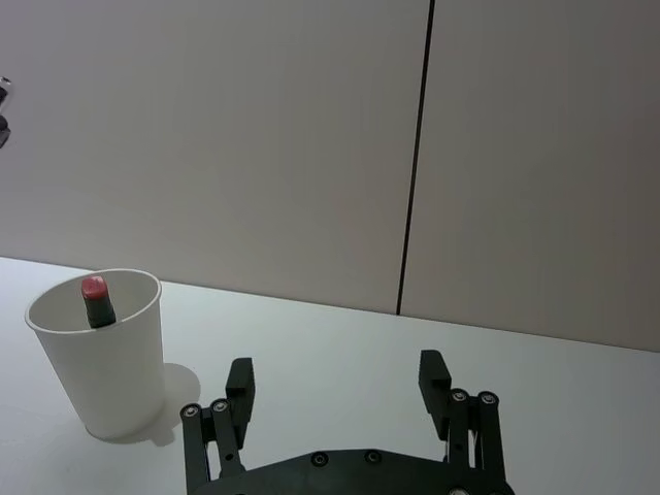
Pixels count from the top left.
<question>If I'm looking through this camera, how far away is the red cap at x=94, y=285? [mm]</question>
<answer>That's 241 mm.</answer>
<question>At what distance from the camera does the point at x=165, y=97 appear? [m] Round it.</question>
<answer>Looks like 0.44 m.</answer>
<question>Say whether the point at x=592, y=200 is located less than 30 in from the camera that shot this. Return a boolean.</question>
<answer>true</answer>
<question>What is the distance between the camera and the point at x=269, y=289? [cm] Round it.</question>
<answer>About 51 cm from the camera.</answer>
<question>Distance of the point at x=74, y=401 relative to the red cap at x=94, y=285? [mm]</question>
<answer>It's about 117 mm.</answer>
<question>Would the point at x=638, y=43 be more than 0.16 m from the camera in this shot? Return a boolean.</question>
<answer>true</answer>
